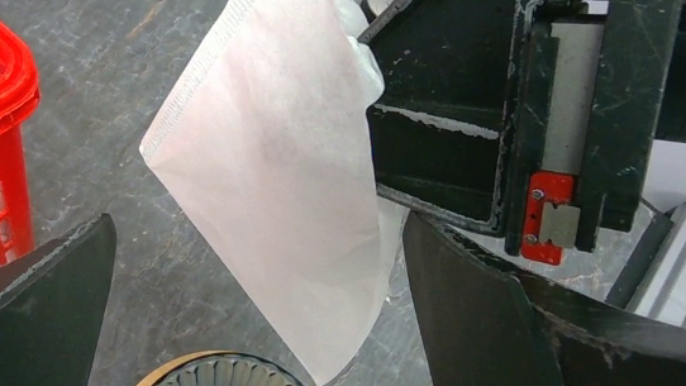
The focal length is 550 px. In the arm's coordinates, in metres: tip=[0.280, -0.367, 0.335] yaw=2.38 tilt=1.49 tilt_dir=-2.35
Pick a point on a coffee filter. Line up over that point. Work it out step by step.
Coffee filter: pixel (278, 133)
Going straight down, the gripper lands at: (213, 379)
Gap right in the image: about 0.006 m
Gap up in the image: about 0.030 m
Image right, in the arm's axes = (cos(yaw), sin(yaw)) = (cos(2.38), sin(2.38)) = (-0.724, 0.690)
Image up, in the arm's axes = (-sin(yaw), cos(yaw)) = (-0.690, -0.724)
Move = gap right * image right + gap up * image up = 0.006 * (-0.724, 0.690) + 0.030 * (-0.690, -0.724) = (-0.025, -0.018) m
Target = tip + move = (0.280, -0.367) + (-0.025, -0.018) = (0.255, -0.385) m
Distance to move = sqrt((-0.025)^2 + (-0.018)^2) = 0.031 m
Lined up before the move (within 0.02 m)? 0.031 >= 0.02, so no
